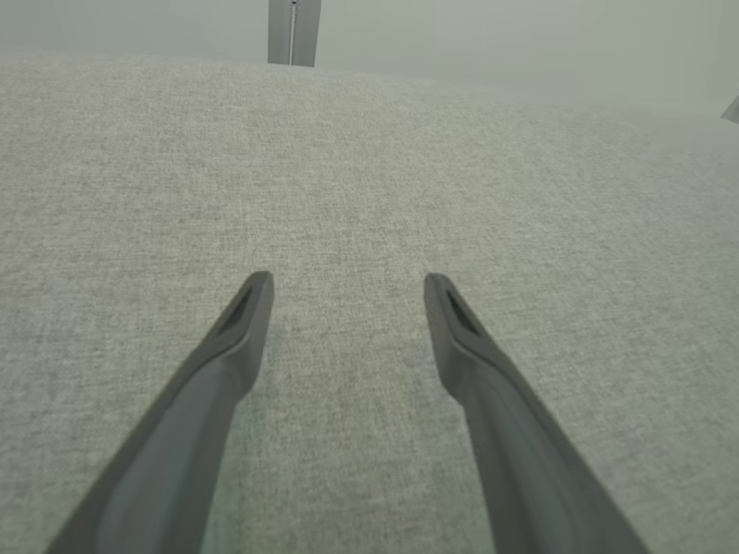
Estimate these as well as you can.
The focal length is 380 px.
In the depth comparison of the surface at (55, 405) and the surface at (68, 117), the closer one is the surface at (55, 405).
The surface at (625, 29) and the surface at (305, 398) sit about eight hundred seventy-six millimetres from each other.
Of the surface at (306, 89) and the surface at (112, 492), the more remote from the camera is the surface at (306, 89).
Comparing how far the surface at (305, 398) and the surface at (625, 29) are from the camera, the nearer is the surface at (305, 398).
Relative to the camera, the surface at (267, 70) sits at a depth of two hundred fifty-eight millimetres.
